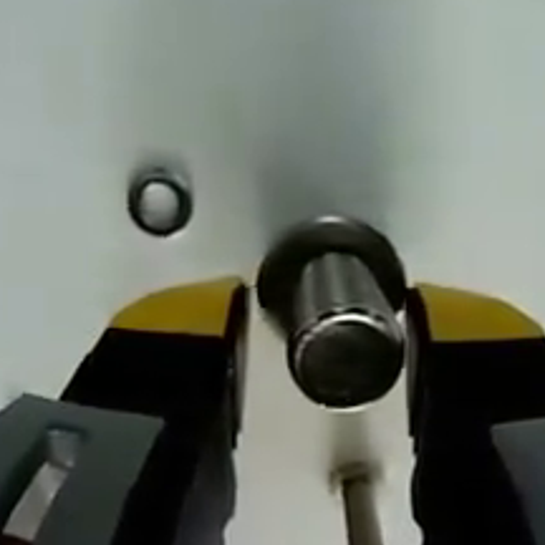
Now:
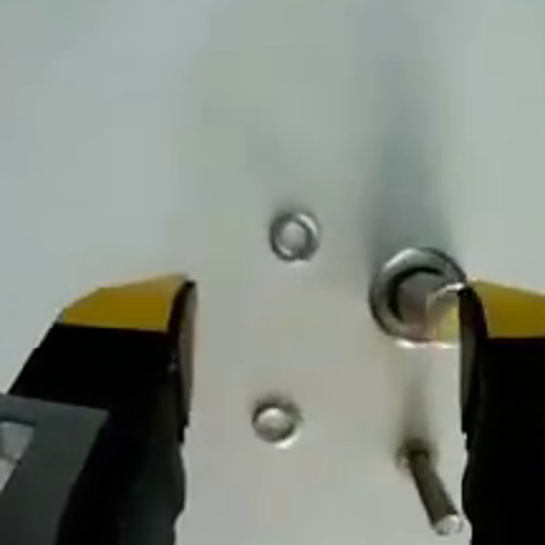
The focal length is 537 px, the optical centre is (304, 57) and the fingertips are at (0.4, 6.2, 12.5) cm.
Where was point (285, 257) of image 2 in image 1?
[153, 229]
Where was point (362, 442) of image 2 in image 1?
[296, 461]
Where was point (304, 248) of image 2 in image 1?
[177, 217]
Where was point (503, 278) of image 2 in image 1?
[448, 277]
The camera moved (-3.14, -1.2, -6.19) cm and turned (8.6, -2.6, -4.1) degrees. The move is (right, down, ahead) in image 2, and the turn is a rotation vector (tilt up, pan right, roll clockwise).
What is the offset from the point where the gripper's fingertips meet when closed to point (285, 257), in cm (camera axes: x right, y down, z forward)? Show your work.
Same point in image 1: (153, 229)
Lens distortion: significant, but it mostly cancels in the depth
With the camera's turn undone = (153, 229) rotated by (-8.6, 2.6, 4.1) degrees = (155, 309)
Parallax in x = 155 - 285 = -130 px
Pixels from centre = 155 - 304 = -149 px
Depth = (focal length * move right - pixels from centre * move ahead) / parallax = (537 * (-3.14) - (-149) * (-6.19)) / (-130) = (-1686.18 - 922.31) / (-130) = -2608.49 / (-130) = 20.1 cm
Right of the camera ≈ -0.7 cm
Down from the camera ≈ 7.9 cm
Offset = (right, down, depth) - fingertips = (-0.7, 7.9, 20.1) - (0.4, 6.2, 12.5) = (-1.1, 1.7, 7.6) cm
Between the fingers? no
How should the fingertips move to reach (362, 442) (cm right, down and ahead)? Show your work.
Same point in image 1: (296, 461)
Lens distortion: significant, but it mostly cancels in the depth
With the camera's turn undone = (296, 461) rotated by (-8.6, 2.6, 4.1) degrees = (285, 603)
Parallax in y = 603 - 442 = 161 px
Pixels from centre = 603 - 57 = 546 px
Depth = (focal length * move down - pixels from centre * move ahead) / parallax = (537 * (-1.2) - 546 * (-6.19)) / 161 = (-644.4 - (-3379.74)) / 161 = 2735.34 / 161 = 17.0 cm
Right of the camera ≈ 2.3 cm
Down from the camera ≈ 15.1 cm
Offset = (right, down, depth) - fingertips = (2.3, 15.1, 17.0) - (0.4, 6.2, 12.5) = (1.9, 8.9, 4.5) cm
Between the fingers? no
